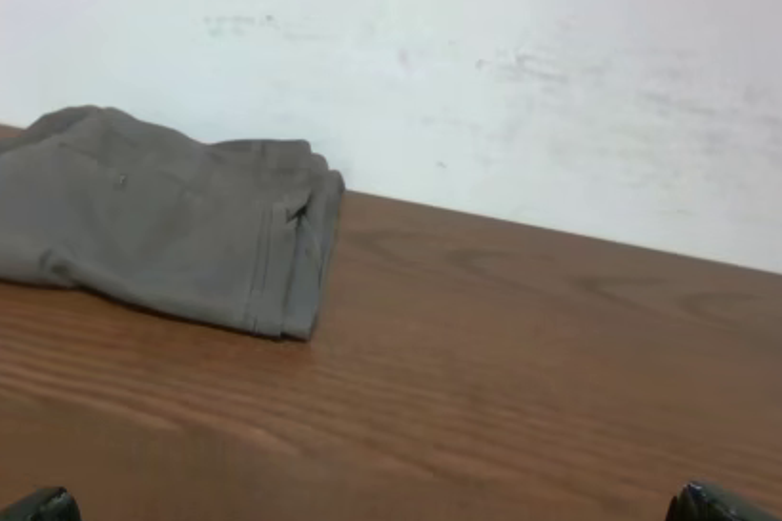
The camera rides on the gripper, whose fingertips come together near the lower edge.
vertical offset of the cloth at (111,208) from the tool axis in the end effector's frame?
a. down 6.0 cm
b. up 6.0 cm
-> a
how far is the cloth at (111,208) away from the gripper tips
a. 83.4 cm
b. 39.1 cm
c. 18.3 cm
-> b
